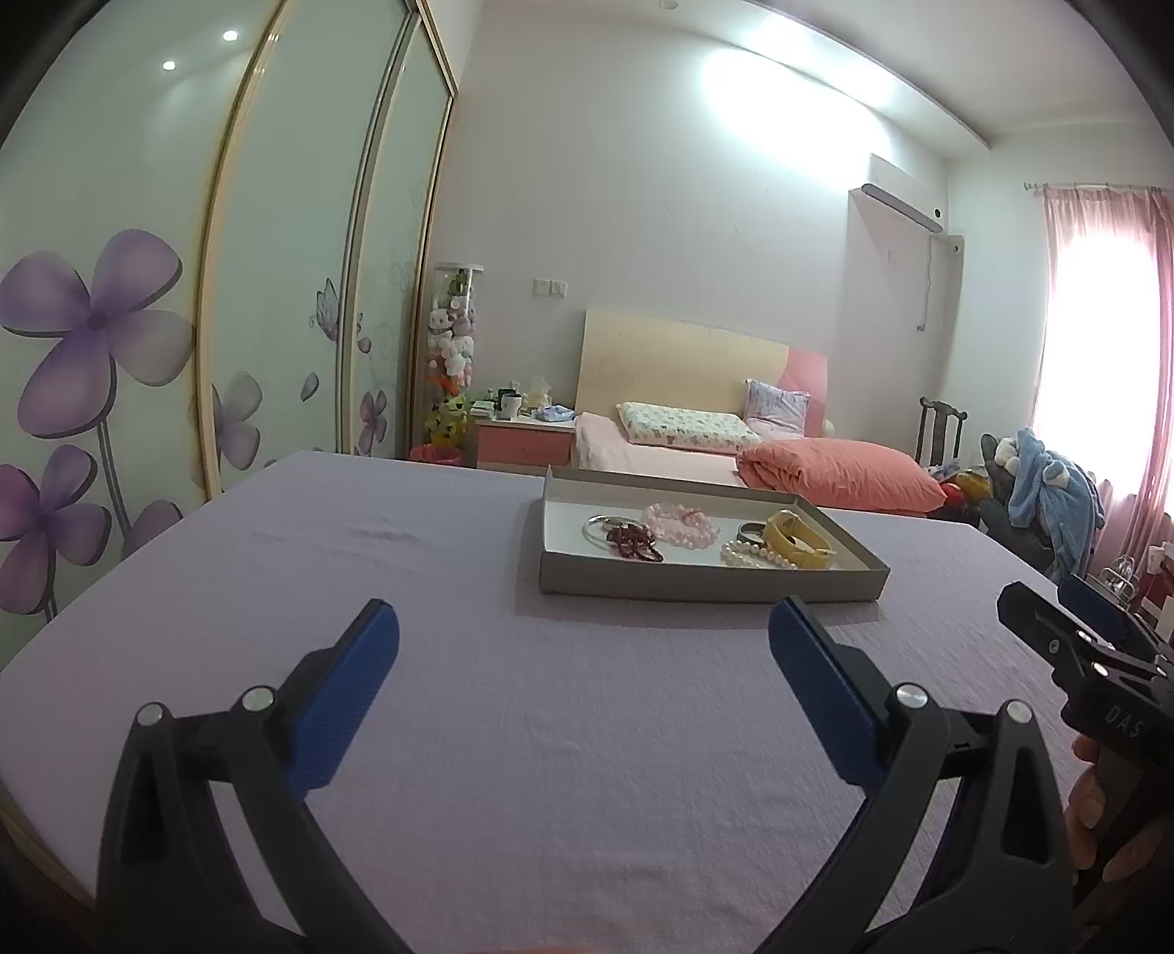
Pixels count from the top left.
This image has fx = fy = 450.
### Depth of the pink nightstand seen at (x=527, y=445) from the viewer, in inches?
About 82.1in from the camera.

